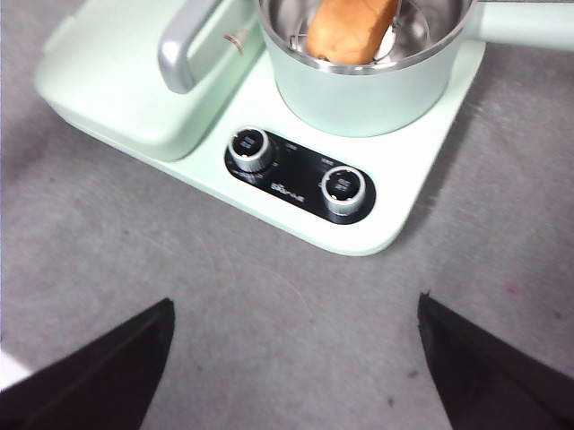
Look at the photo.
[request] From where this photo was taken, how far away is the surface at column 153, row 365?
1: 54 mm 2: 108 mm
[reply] 2
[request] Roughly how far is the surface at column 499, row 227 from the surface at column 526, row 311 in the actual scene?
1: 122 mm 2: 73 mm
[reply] 2
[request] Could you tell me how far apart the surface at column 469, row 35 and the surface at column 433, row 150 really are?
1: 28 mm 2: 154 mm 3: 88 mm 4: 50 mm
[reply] 3
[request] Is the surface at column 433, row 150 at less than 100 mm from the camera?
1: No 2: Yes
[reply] 1
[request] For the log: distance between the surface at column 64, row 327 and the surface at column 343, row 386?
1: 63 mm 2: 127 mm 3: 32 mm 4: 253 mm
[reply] 4
